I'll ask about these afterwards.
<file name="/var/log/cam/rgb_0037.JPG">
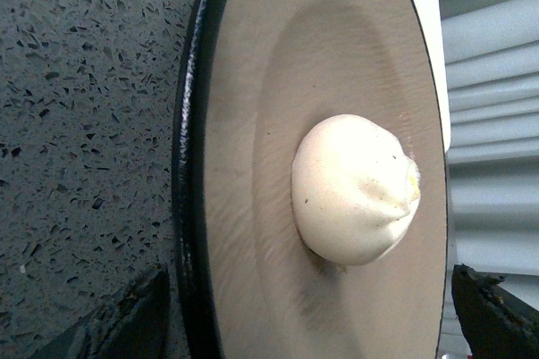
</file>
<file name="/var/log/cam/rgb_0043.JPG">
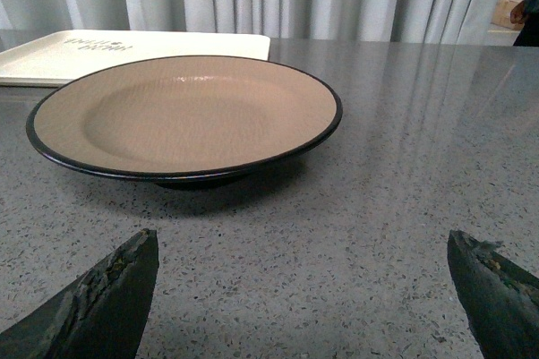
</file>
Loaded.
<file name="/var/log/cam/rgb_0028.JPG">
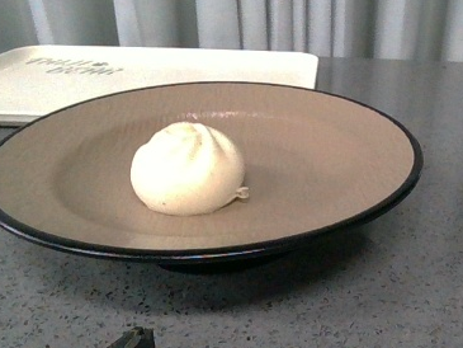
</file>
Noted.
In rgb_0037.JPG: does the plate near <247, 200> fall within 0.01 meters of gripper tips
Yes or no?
no
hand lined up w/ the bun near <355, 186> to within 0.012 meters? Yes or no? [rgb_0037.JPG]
no
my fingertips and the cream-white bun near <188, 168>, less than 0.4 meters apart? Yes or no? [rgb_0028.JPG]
yes
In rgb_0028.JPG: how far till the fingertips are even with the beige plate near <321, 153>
0.216 meters.
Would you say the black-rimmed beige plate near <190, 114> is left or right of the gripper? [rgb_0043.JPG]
Left, as far as I can tell.
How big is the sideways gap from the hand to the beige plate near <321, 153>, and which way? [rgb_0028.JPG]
0.001 meters to the left, approximately.
